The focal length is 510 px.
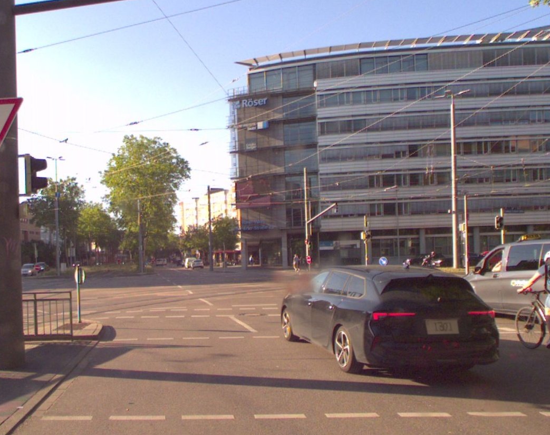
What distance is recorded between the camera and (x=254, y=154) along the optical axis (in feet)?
215

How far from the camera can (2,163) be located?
22.8ft

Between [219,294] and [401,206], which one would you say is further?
[401,206]

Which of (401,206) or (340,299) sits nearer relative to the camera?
(340,299)

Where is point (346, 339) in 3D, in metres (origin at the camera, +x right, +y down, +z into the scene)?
(0.89, 1.61, 7.06)

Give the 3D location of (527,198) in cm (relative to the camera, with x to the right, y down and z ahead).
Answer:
(2722, -179, 6443)

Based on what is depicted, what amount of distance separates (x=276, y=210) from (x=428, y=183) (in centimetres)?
1736

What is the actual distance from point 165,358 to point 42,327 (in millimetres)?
4580

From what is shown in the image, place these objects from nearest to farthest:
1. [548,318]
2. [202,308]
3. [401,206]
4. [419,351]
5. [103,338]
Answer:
[419,351], [548,318], [103,338], [202,308], [401,206]

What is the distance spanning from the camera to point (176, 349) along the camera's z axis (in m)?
8.56

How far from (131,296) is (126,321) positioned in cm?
945

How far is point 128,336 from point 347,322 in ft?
16.6

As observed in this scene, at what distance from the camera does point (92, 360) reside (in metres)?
7.44

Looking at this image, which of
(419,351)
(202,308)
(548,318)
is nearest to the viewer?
(419,351)

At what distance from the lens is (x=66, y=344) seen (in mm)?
8834

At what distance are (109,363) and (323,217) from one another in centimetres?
5598

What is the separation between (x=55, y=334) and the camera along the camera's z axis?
9238mm

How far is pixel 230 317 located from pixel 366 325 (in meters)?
7.46

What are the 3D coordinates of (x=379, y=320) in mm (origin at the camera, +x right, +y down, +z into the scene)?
(1167, 1199, 6290)

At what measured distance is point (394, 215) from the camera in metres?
62.6

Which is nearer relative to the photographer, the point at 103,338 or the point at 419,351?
the point at 419,351

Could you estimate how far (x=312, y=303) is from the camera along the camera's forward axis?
8.24m

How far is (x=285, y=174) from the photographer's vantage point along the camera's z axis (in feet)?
212
